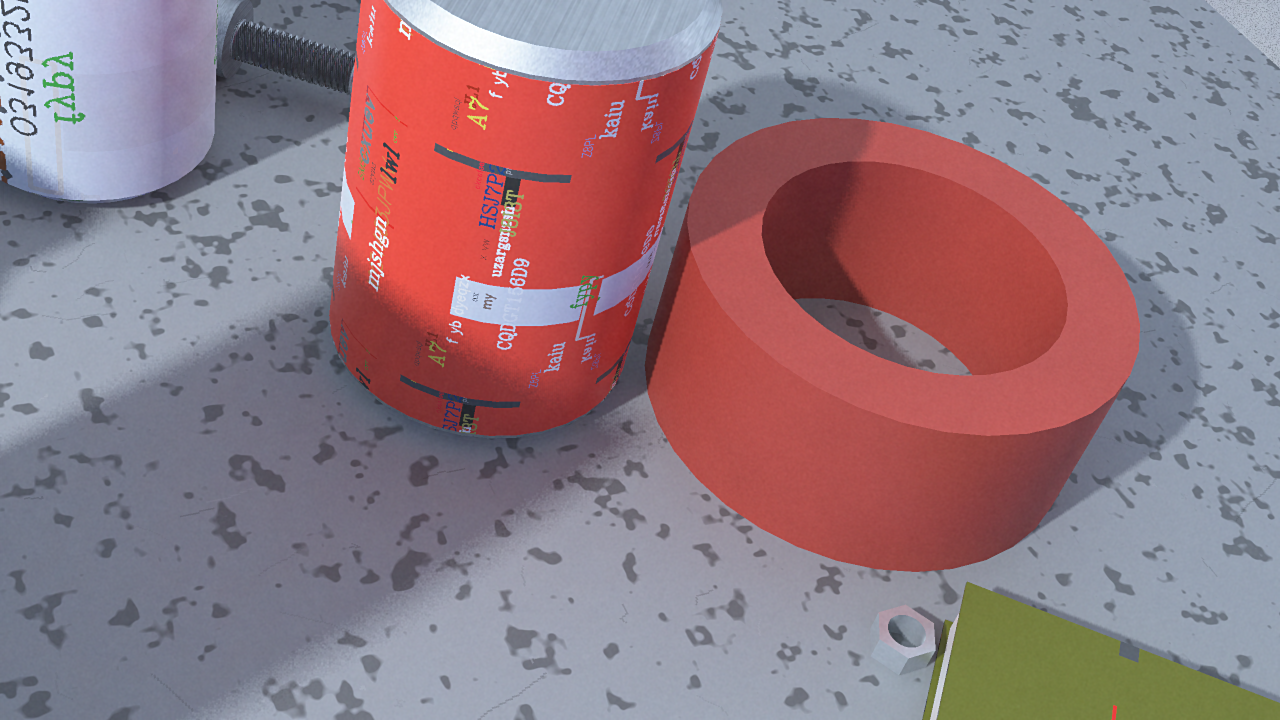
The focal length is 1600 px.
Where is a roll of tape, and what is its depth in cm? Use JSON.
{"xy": [857, 415], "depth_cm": 34.3}
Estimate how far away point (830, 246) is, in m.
0.426
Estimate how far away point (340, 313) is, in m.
0.374
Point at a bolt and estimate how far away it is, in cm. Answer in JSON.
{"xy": [277, 50], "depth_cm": 44.5}
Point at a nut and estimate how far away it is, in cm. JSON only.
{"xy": [908, 628], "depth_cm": 36.0}
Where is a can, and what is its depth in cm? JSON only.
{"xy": [508, 200], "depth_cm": 32.3}
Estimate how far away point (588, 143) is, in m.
0.316
